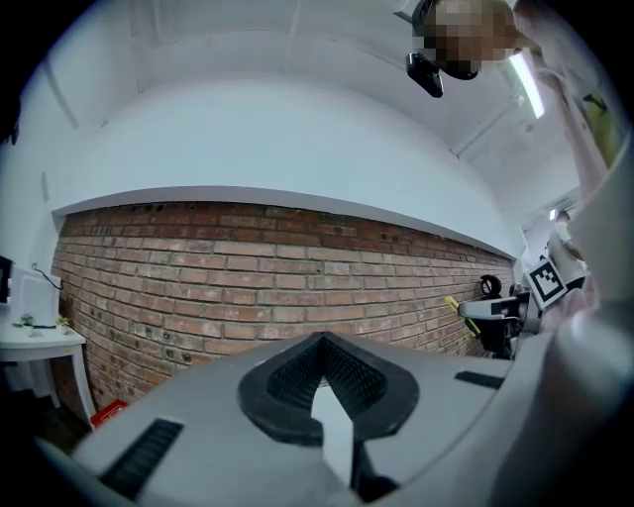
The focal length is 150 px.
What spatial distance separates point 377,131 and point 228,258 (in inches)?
44.04

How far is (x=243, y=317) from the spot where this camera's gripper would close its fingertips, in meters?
0.464

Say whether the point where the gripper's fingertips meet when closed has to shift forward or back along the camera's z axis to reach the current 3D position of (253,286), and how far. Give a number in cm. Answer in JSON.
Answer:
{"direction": "forward", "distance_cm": 38.4}

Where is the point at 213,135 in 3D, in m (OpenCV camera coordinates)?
(-0.470, -0.537, 0.474)

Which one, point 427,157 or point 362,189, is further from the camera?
point 427,157

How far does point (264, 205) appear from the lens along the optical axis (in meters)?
0.594

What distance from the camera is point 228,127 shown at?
505mm

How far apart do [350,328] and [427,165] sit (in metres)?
1.135

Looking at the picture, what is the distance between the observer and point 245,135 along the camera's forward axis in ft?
1.674

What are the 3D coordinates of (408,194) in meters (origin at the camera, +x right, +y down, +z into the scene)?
(0.443, -0.303, 0.646)

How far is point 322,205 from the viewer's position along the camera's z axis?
0.562 m

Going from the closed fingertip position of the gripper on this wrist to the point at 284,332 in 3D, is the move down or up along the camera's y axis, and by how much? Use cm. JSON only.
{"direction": "down", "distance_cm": 21.2}

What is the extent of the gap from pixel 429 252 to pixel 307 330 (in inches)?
31.88

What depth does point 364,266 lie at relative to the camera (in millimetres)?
630

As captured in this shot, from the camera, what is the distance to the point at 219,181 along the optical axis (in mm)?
426

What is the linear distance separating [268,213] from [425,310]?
888mm

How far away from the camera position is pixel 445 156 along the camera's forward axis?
1.029 m

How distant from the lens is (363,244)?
663mm

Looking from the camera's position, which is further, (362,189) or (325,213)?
(325,213)

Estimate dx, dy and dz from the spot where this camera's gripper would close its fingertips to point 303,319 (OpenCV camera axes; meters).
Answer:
(-0.063, 0.175, 0.396)

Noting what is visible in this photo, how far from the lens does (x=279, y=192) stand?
48.7cm

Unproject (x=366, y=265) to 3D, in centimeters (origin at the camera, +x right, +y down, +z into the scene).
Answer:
(20.5, 4.6, 63.4)

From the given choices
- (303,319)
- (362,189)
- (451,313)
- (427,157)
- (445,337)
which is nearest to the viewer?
(303,319)

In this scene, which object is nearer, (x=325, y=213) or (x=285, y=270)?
(x=285, y=270)

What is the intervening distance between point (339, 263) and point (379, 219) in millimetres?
288

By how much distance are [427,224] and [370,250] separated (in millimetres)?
348

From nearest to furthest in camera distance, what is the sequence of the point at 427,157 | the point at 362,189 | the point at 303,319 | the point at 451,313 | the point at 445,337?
the point at 303,319 → the point at 362,189 → the point at 445,337 → the point at 451,313 → the point at 427,157
